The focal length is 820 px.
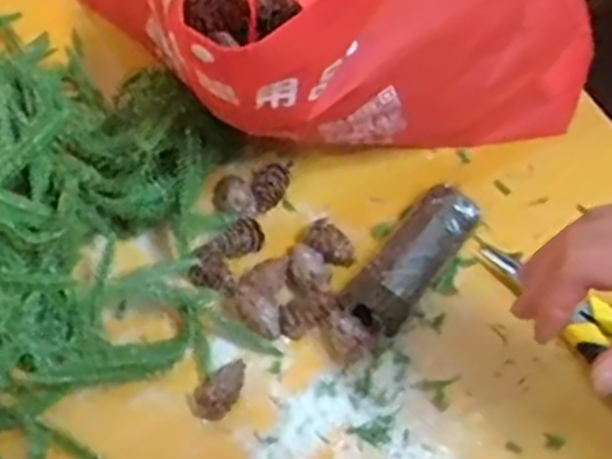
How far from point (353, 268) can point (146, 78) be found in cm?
18.7

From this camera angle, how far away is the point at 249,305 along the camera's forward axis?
0.471 meters

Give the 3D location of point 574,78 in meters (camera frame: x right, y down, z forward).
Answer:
(0.184, -0.104, 0.568)

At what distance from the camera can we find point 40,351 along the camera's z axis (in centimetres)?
46.1

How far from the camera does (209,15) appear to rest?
0.481m

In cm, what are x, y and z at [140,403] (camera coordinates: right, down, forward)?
(-9.6, 10.1, 46.8)

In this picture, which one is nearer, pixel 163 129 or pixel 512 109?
pixel 163 129

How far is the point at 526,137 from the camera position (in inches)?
22.60

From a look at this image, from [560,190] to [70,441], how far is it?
1.157 feet

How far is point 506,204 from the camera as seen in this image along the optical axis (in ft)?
1.807

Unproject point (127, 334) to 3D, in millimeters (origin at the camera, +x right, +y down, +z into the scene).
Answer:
(-109, 64, 493)

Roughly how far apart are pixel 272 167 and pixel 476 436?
21.2cm

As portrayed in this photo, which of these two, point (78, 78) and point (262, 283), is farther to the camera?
point (78, 78)

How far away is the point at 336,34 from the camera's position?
15.40 inches

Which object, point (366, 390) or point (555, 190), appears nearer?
point (366, 390)

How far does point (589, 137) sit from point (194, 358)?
0.312 meters

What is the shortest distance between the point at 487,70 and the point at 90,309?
30.1 cm

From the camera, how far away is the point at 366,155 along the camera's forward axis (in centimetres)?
55.7

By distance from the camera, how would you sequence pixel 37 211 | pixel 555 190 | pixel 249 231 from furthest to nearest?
pixel 555 190 → pixel 249 231 → pixel 37 211

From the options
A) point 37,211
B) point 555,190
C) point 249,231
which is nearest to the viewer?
point 37,211

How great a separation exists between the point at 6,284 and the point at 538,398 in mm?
313

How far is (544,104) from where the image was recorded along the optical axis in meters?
0.567

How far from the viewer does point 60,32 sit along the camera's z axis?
25.33 inches
